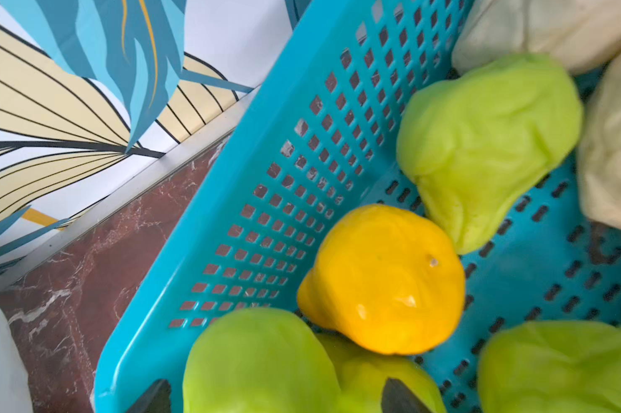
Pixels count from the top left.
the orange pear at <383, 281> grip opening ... 0.070 m
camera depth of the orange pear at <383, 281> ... 0.124 m
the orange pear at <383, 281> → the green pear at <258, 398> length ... 0.068 m
